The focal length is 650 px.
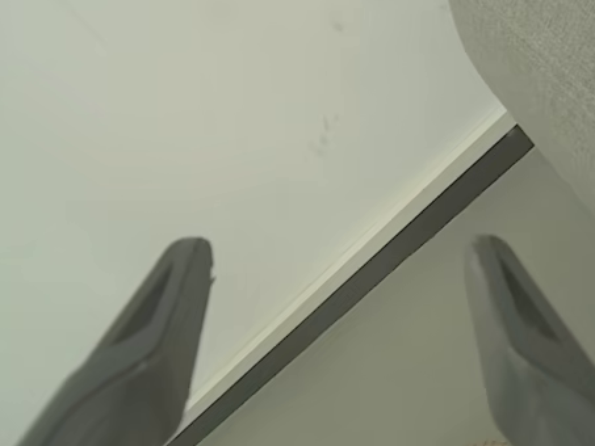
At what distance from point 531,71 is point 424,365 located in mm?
470

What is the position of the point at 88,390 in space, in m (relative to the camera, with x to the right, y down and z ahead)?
(-0.026, 0.021, 0.081)

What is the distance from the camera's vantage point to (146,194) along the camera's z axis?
0.737 meters

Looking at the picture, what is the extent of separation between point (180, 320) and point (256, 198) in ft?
2.167

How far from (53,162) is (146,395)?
26.30 inches

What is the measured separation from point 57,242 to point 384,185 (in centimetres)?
38.6

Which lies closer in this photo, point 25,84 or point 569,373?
point 569,373

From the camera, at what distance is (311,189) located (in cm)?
74.9

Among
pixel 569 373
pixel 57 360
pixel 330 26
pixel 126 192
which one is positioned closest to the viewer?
pixel 569 373

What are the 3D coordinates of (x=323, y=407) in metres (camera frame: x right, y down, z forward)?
(0.032, 0.240, 0.832)

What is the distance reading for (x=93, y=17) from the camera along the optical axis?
614 mm

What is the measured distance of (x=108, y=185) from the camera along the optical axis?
72.6cm

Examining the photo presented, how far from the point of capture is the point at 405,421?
71.4cm

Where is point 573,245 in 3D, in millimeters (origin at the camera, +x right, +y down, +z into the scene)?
(283, 23, 638)

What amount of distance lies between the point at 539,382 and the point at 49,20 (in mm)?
630

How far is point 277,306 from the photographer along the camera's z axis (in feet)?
2.817

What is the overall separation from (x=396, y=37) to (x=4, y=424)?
0.777 meters

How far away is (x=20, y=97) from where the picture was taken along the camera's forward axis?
655mm

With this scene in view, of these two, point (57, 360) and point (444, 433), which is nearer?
point (444, 433)

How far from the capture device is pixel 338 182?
74.7cm

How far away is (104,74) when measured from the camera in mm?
648

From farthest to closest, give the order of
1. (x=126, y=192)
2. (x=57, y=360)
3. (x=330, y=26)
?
1. (x=57, y=360)
2. (x=126, y=192)
3. (x=330, y=26)
